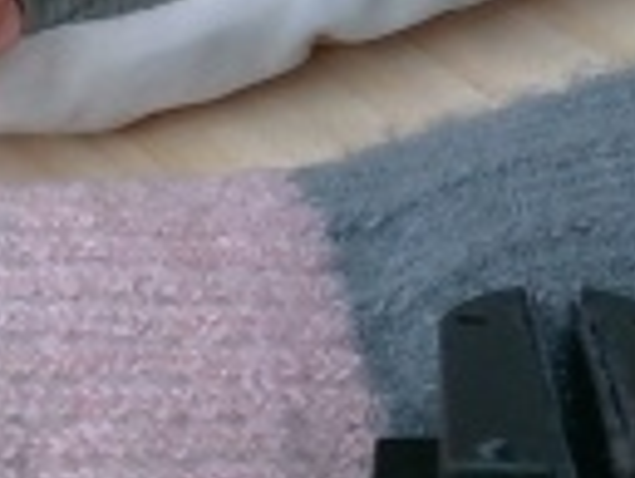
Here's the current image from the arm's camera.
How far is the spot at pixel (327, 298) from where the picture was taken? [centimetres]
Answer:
Roughly 10.4 cm.
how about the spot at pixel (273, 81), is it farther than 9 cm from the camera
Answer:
yes
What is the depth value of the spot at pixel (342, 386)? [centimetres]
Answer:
Maybe 9.8 cm.
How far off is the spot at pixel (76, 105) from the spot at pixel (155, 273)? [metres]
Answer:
0.036 m or so.
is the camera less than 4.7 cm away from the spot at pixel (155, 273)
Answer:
no
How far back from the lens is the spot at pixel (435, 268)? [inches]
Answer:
Around 4.1 in.
